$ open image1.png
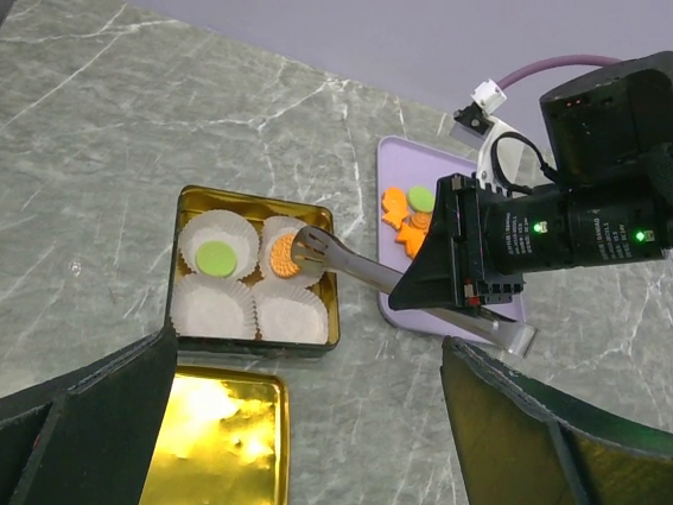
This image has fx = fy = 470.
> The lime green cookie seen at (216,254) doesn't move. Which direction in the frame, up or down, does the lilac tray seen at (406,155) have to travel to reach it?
down
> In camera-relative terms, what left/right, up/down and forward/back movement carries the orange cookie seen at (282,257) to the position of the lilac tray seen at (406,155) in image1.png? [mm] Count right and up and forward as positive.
171, 166, 174
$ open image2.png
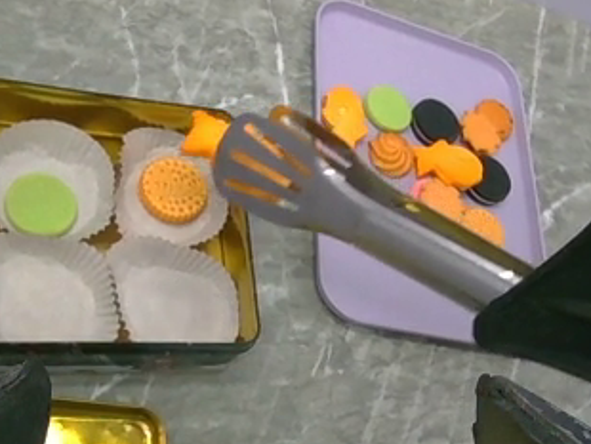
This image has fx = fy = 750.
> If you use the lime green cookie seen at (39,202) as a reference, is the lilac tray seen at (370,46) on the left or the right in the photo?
right
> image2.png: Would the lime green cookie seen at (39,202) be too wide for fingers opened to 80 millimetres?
nope
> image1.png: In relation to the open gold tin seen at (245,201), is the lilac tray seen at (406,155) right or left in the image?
right
